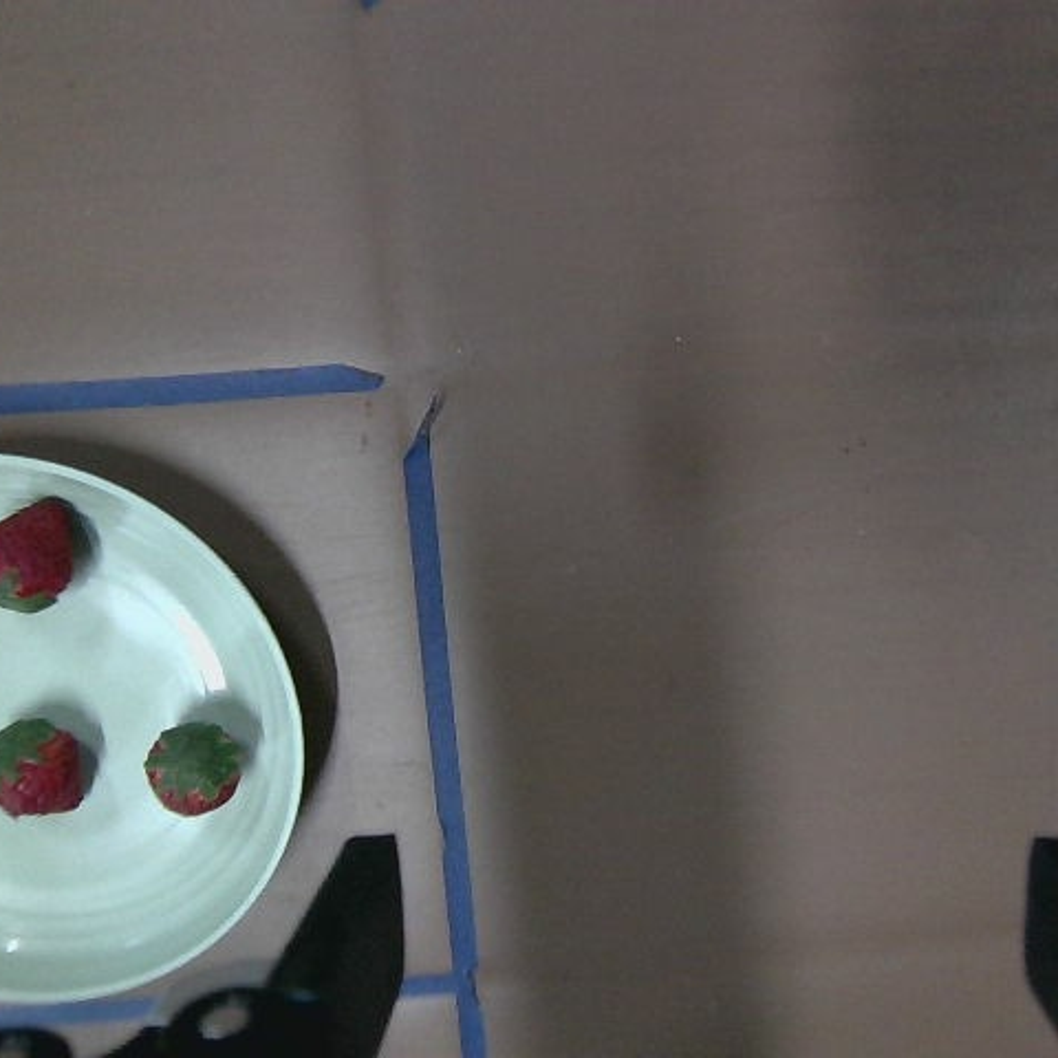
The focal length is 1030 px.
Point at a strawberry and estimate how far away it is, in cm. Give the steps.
Pixel: (25, 770)
Edge pixels: (23, 719), (30, 814)
Size in pixels = √((30 - 23)² + (814 - 719)²) = 95 px
Real size ≈ 3.3 cm
Distance = focal length × real size / size in pixels = 1030 × 3.3 / 95 = 35.8 cm
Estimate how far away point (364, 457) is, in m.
0.360
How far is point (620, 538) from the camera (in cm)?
37.1
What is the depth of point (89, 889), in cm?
38.0
